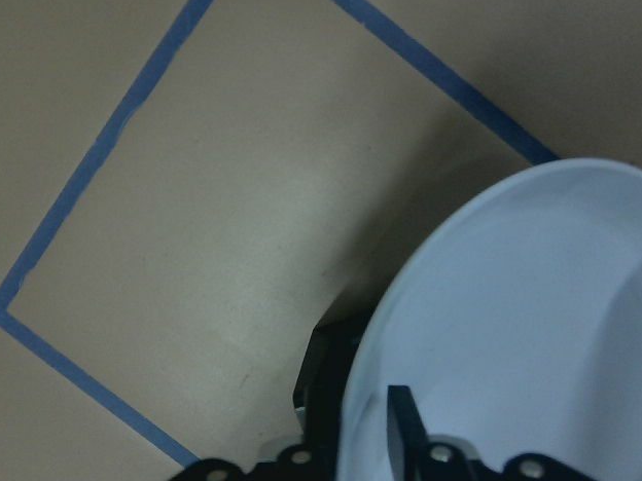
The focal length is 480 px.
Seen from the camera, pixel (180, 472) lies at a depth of 4 in.
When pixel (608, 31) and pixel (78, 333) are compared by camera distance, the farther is pixel (78, 333).
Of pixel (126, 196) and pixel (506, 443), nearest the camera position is pixel (506, 443).
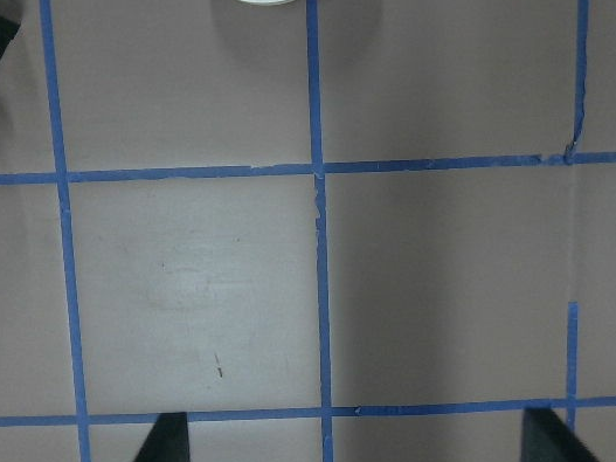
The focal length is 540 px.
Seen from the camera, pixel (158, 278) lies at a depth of 21 in.
